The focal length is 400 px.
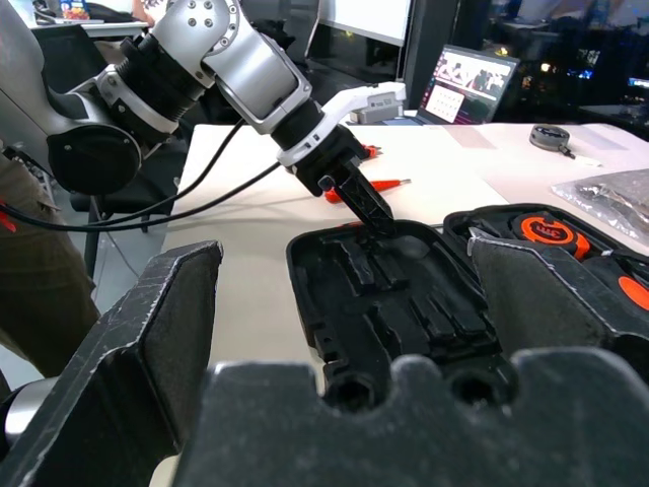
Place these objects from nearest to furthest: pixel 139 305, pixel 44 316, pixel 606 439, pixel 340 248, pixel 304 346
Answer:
pixel 606 439, pixel 139 305, pixel 304 346, pixel 340 248, pixel 44 316

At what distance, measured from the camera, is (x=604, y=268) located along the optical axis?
0.316 m

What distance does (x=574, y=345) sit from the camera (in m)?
0.064

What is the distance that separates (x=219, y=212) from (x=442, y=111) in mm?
826

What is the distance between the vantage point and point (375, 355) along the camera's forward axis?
25.0 centimetres

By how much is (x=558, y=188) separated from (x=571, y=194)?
2.3 centimetres

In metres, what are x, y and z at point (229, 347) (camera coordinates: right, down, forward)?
(-0.059, 0.072, 0.265)

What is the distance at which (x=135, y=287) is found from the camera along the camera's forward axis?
68 millimetres

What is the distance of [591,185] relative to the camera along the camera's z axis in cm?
47.0

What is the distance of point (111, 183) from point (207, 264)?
0.265m

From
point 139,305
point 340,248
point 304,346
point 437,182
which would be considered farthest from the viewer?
point 437,182

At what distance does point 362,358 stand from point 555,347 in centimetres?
18.5

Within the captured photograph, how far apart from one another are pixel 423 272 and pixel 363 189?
3.53 inches

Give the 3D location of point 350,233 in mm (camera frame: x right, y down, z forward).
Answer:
(27, -4, 351)

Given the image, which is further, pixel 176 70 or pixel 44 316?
pixel 44 316

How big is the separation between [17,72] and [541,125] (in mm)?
709

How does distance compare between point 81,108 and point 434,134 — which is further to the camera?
point 434,134

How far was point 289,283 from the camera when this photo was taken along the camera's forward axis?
32.4cm

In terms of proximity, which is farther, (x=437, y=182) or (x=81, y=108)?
(x=437, y=182)

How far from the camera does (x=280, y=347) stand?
0.268 metres

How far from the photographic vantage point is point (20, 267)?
57.7 cm

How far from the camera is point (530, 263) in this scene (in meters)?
0.076

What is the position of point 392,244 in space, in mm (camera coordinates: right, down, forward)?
(64, 4, 349)
